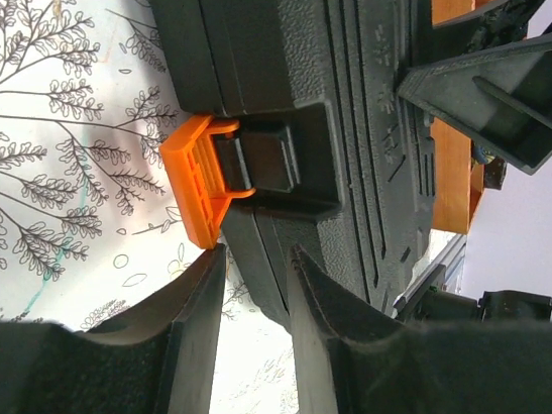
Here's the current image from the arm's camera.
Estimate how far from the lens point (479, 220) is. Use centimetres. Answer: Its depth is about 77.3 cm.
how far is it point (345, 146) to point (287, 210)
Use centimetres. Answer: That's roughly 3.3 cm.
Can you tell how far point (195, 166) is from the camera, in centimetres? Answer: Depth: 12.9 cm.
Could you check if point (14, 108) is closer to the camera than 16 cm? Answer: yes
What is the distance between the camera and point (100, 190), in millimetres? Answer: Depth: 139 mm.
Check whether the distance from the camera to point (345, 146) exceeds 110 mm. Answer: yes
